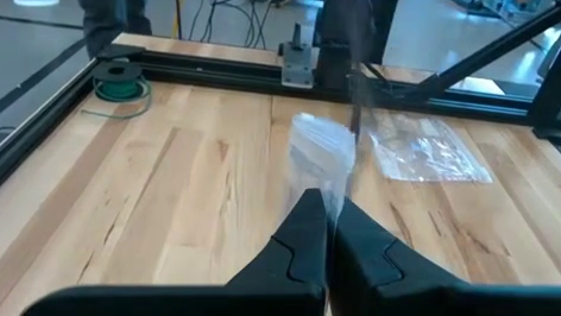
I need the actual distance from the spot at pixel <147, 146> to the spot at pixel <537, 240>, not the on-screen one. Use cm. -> Around 47 centimeters, point to point.
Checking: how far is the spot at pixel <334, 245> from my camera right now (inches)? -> Approximately 3 inches.
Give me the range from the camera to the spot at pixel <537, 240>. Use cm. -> Maybe 43 centimeters.
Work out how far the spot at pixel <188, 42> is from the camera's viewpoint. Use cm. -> I'd say 75 centimeters.
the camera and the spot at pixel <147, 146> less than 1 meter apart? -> yes
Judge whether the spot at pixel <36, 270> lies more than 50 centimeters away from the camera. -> no
